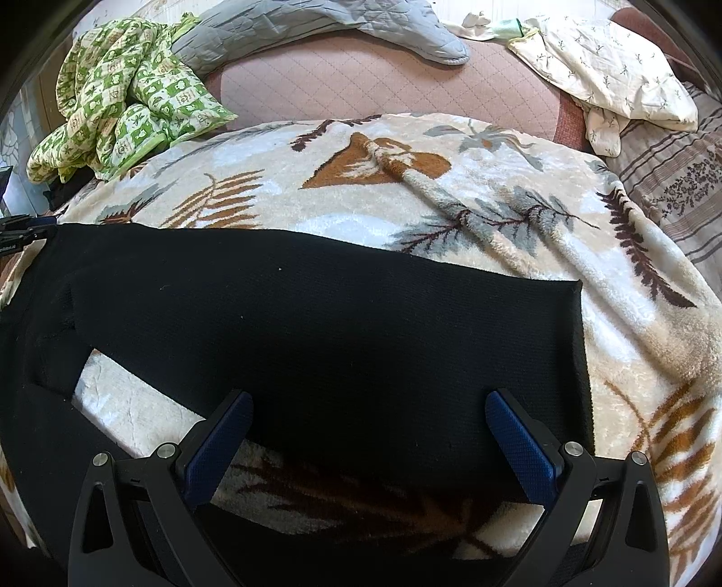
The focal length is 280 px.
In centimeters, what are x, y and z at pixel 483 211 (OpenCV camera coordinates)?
(8.9, -7.6, 19.0)

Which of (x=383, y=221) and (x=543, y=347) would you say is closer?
(x=543, y=347)

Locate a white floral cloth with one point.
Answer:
[608,72]

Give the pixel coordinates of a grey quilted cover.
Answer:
(325, 27)

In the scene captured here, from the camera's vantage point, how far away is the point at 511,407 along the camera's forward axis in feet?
0.28

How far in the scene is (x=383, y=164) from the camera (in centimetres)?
22.4

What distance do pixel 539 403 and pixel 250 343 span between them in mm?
128

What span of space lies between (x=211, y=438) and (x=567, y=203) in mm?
300

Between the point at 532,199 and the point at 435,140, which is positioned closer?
the point at 532,199

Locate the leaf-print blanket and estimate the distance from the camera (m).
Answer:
[518, 252], 0.150 m

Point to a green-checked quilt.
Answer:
[126, 104]

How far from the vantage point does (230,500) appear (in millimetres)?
84

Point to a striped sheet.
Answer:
(677,180)

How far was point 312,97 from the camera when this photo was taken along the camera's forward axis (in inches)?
14.40

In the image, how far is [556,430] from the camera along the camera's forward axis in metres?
0.09

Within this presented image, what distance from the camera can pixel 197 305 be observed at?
125 millimetres

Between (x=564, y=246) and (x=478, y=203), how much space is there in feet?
0.25

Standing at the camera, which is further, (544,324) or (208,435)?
(544,324)

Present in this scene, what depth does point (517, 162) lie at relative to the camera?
236 millimetres

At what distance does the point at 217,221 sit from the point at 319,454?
190mm

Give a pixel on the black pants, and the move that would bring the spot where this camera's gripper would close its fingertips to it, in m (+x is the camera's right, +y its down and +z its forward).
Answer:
(315,325), offset (-0.024, -0.030, -0.010)

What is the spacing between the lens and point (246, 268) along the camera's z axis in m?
0.14

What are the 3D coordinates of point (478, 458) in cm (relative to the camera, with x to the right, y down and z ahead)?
(4.2, 5.6, 8.9)
